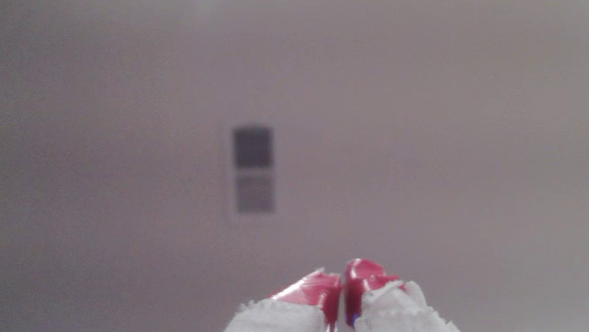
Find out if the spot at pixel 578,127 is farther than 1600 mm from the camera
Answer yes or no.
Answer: no
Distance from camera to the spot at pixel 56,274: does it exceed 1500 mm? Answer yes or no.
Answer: no
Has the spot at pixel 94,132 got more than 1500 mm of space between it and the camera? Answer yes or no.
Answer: no
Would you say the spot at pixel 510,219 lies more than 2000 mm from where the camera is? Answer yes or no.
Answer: no
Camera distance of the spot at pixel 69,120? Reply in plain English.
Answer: 936 mm, roughly.
